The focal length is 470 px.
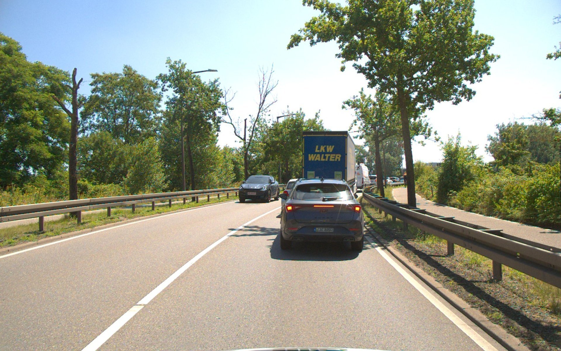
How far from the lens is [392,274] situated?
7.44 meters

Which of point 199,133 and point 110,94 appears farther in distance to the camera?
point 110,94

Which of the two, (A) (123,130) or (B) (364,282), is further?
(A) (123,130)

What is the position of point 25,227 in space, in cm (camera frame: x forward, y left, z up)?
(1309, 720, -146)

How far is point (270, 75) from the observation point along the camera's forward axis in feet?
128

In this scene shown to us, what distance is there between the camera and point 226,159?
4914 cm

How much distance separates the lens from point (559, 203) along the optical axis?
12180 millimetres

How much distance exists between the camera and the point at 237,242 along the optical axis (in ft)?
35.7

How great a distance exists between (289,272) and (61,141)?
95.0 ft

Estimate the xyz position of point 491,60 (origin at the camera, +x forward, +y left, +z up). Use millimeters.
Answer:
(15279, -6697, 3448)

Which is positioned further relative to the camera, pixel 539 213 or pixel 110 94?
pixel 110 94

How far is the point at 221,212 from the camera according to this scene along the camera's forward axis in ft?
65.0

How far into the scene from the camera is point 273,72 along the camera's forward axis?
3895 centimetres

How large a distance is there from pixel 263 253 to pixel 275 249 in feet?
1.77

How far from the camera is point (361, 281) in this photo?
681cm

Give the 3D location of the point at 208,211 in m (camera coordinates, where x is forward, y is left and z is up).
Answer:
(20.57, 3.33, -1.62)

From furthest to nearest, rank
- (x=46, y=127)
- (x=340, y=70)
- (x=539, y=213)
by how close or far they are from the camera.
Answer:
(x=46, y=127), (x=340, y=70), (x=539, y=213)

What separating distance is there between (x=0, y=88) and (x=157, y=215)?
18705 millimetres

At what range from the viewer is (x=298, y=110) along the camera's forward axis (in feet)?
162

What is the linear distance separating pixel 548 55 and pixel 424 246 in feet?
25.4

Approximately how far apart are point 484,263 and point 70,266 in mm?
6756

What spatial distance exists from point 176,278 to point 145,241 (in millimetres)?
4175

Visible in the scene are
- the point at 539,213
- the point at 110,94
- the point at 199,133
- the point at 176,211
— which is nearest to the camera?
the point at 539,213
